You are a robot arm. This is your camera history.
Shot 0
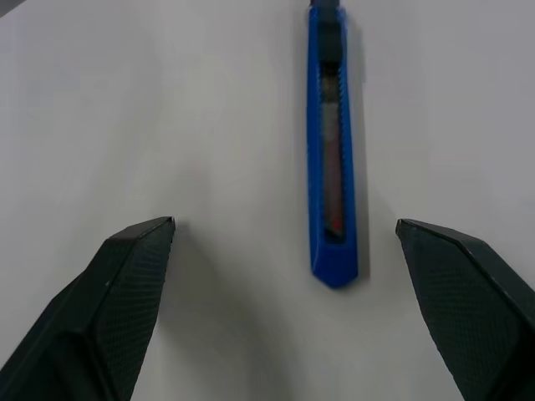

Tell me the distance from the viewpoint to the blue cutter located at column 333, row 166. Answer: ~10.6 cm
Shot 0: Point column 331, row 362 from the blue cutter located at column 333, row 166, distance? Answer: ~6.0 cm
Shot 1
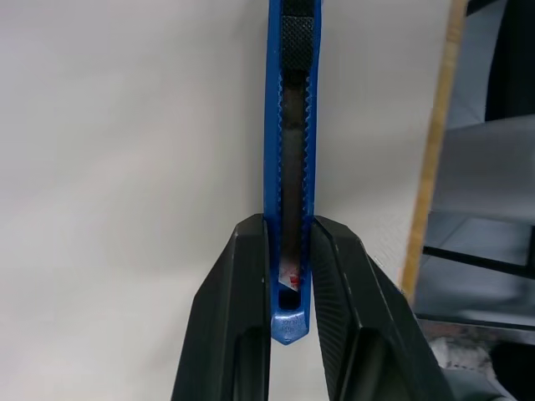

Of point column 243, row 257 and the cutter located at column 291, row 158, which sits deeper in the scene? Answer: the cutter located at column 291, row 158
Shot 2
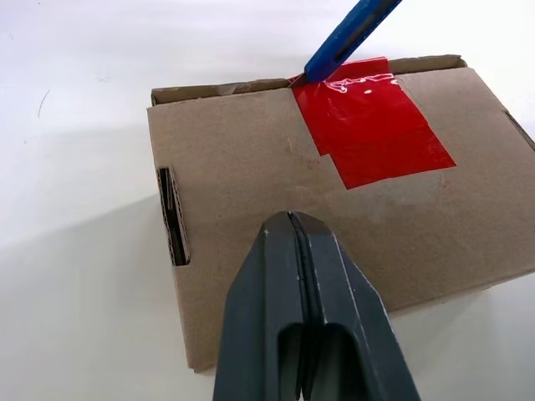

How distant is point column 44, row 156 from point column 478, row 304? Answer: ~22.2 cm
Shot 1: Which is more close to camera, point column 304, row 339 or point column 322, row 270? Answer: point column 322, row 270
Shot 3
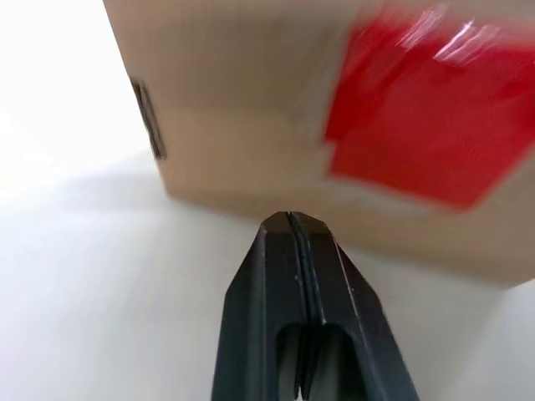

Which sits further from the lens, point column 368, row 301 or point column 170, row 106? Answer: point column 170, row 106
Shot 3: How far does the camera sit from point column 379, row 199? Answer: ~9.6 cm
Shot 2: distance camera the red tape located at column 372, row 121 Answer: ~12.6 cm
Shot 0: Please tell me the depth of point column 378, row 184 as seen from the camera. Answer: ~11.0 cm
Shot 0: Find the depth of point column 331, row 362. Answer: ~9.7 cm
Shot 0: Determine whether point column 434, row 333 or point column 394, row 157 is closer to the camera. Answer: point column 434, row 333
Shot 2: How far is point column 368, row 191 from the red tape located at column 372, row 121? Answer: ~3.2 cm
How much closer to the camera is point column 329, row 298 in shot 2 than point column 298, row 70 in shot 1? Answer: 2.7 cm
